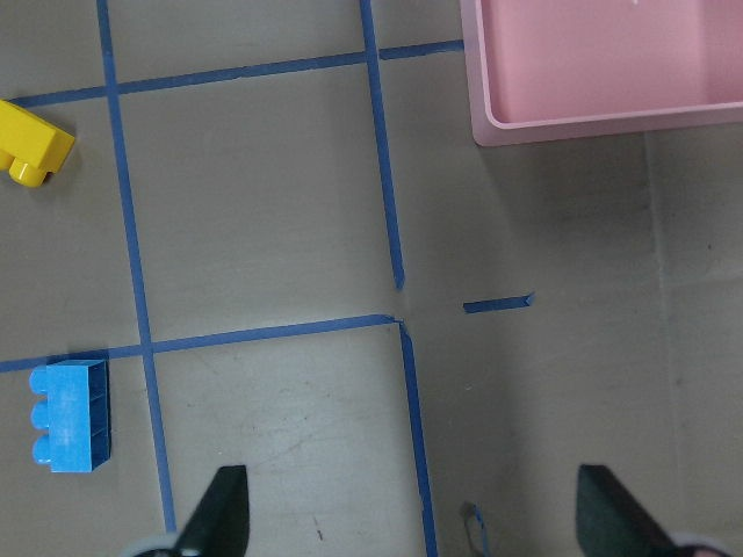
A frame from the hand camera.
> So how long's the blue block at pixel (x=71, y=413)? Measure in meters. A rough figure will do.
0.10
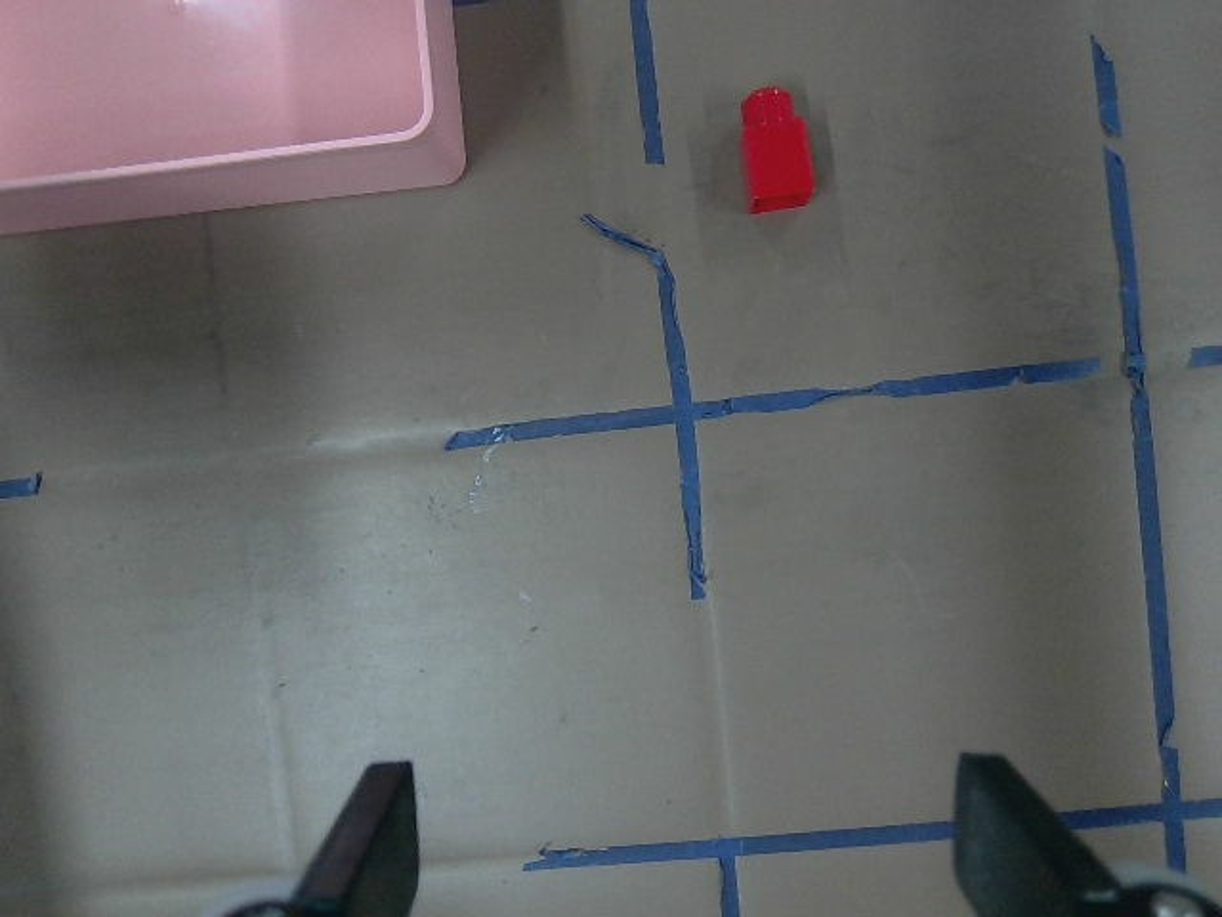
> So how long's the red block? Measure in meters. A rough figure will do.
0.06
